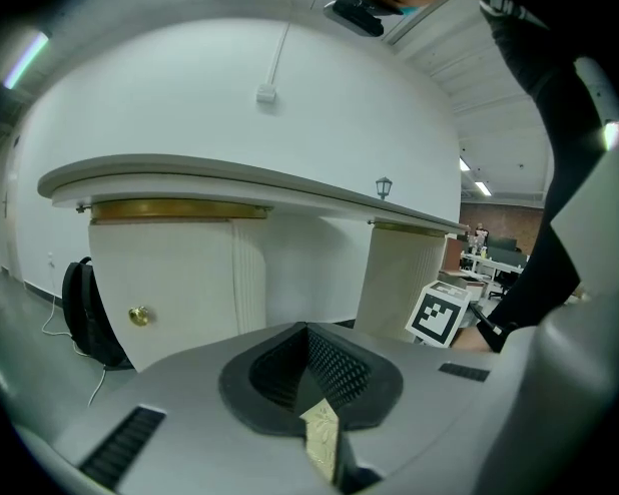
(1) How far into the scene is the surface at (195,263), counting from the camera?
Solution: About 17 cm from the camera.
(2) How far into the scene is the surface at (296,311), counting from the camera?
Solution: About 81 cm from the camera.
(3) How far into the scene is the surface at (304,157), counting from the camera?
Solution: About 67 cm from the camera.
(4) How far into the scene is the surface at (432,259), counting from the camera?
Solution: About 41 cm from the camera.
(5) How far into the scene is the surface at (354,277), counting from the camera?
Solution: About 89 cm from the camera.
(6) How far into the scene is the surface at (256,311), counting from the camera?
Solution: About 30 cm from the camera.
